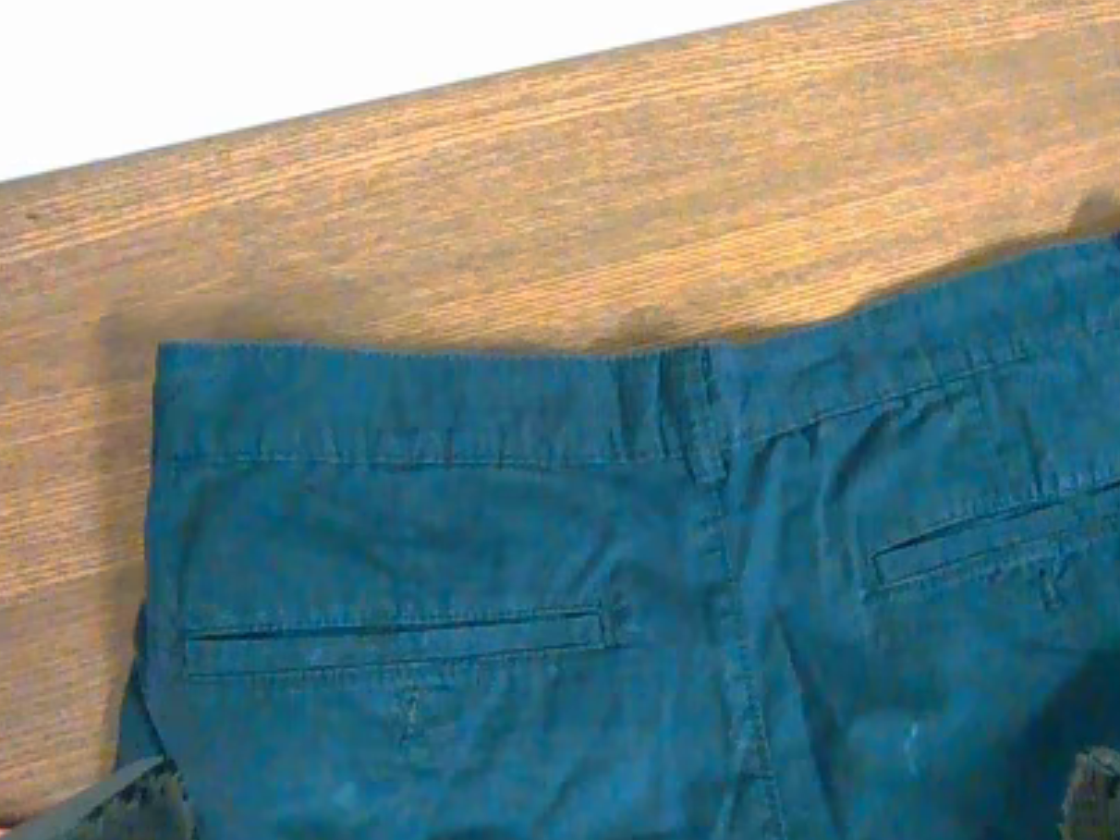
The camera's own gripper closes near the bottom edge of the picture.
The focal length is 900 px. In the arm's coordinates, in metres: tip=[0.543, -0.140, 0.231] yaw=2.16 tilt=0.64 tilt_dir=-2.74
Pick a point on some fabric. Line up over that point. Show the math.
Fabric: at (647, 647)
Going straight down, the gripper lands at: (543, 690)
Offset right in the picture ~ 0.037 m
Offset up in the picture ~ 0.015 m
Picture right, in the arm's axes = (cos(yaw), sin(yaw)) = (cos(2.16), sin(2.16)) = (-0.556, 0.831)
Picture up, in the arm's axes = (-sin(yaw), cos(yaw)) = (-0.831, -0.556)
Move = offset right * picture right + offset up * picture up = 0.037 * (-0.556, 0.831) + 0.015 * (-0.831, -0.556) = (-0.033, 0.022) m
New position = tip + move = (0.543, -0.140) + (-0.033, 0.022) = (0.510, -0.118) m
Length of the move = sqrt((-0.033)**2 + 0.022**2) = 0.040 m
Already lined up (within 0.02 m)? 0.040 >= 0.02, so no
